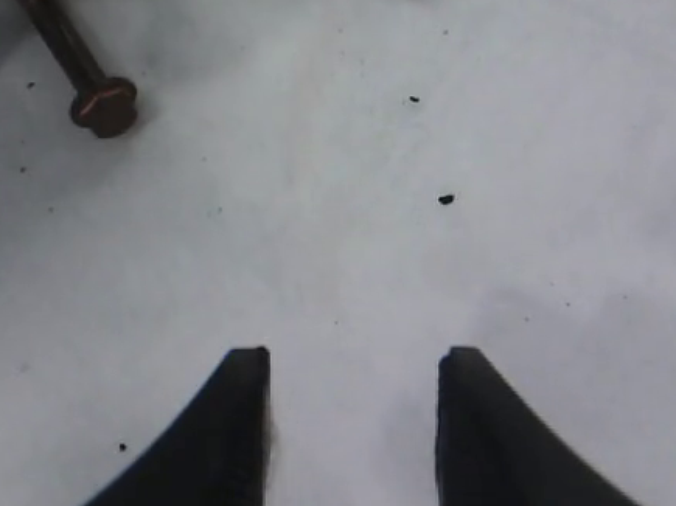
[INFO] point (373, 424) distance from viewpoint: 22.6cm.
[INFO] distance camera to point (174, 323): 23.2cm.
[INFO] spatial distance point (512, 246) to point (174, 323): 10.4cm.
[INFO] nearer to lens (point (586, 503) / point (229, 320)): Point (586, 503).
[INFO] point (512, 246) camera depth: 22.7cm.
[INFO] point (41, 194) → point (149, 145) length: 3.7cm.
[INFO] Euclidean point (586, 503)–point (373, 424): 15.4cm.
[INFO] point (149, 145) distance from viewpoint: 23.7cm.
